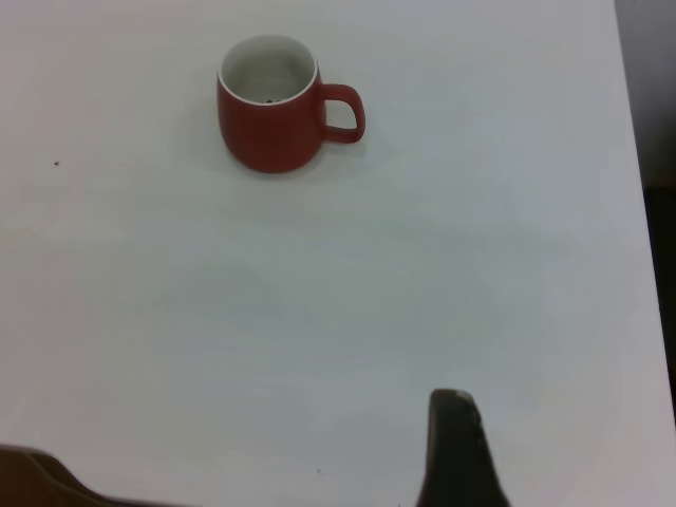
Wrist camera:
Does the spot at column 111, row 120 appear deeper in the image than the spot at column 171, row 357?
Yes
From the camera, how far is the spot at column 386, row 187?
About 572 millimeters
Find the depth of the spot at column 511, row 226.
About 553 millimeters
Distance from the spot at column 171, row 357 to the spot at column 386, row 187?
About 234 millimeters
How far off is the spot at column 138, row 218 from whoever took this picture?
About 552 millimeters
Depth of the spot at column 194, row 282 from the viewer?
About 522 millimeters
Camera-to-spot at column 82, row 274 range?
About 524 millimeters
